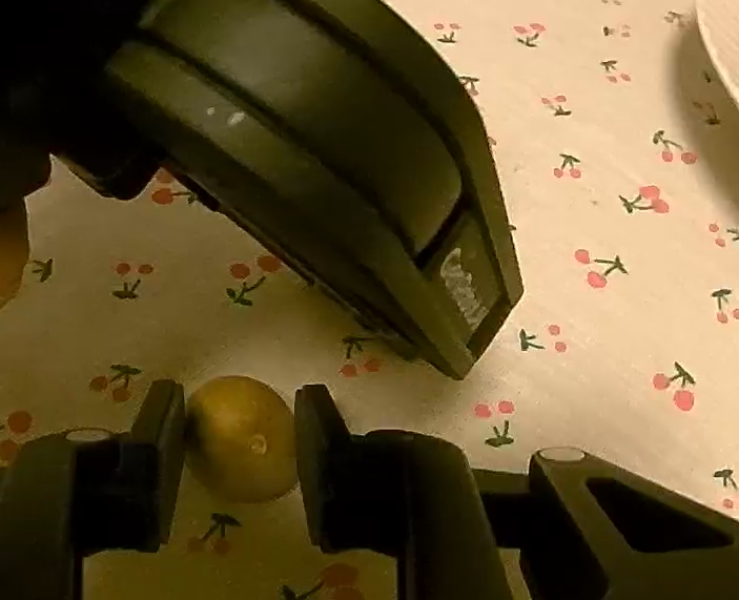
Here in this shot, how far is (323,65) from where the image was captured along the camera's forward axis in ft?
0.20

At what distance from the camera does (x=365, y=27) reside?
6.2cm

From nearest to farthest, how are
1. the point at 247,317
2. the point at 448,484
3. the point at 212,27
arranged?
the point at 212,27
the point at 448,484
the point at 247,317

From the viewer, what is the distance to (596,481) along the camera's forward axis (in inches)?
3.48

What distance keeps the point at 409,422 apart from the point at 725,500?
8.6 cm

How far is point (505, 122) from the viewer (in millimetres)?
255

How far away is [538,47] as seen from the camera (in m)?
0.28

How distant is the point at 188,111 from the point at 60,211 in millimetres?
175

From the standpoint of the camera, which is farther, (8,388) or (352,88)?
(8,388)

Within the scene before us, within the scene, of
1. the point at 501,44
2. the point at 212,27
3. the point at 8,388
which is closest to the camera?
the point at 212,27

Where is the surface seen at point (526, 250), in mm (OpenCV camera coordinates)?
(46, -14, 224)

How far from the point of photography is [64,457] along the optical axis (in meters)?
0.09

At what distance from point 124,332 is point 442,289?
128mm

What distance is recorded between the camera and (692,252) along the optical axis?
0.23 m

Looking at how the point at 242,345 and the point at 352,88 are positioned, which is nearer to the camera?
the point at 352,88

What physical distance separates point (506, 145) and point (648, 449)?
0.11 metres

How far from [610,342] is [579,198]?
2.07 inches

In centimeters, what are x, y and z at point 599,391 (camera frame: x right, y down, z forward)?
(6.1, 2.4, 19.9)

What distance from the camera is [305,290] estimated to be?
20.9 cm

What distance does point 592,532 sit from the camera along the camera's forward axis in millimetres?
77

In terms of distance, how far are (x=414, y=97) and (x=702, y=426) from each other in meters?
0.16

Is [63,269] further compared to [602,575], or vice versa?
[63,269]

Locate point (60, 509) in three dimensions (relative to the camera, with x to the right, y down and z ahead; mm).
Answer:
(-31, 23, 75)
